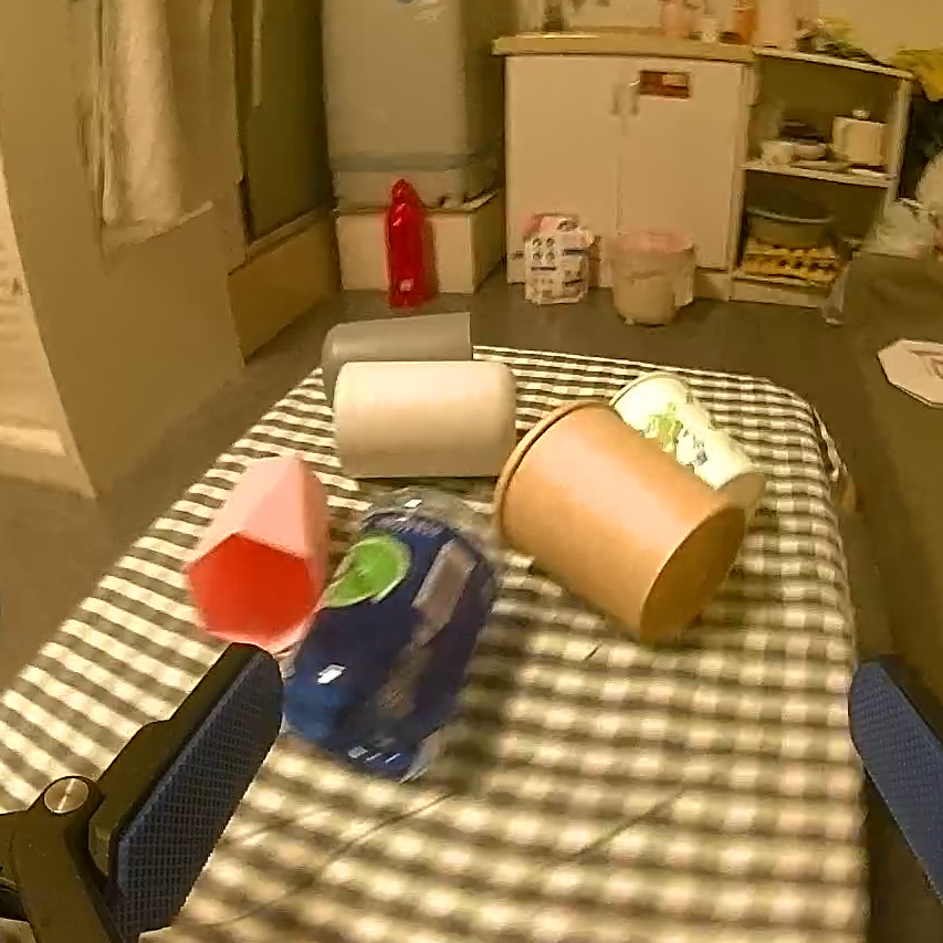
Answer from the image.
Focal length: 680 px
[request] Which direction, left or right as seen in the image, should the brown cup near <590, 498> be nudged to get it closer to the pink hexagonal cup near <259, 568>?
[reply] Left
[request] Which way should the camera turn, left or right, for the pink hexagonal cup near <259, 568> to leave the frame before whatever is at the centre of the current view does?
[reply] Right
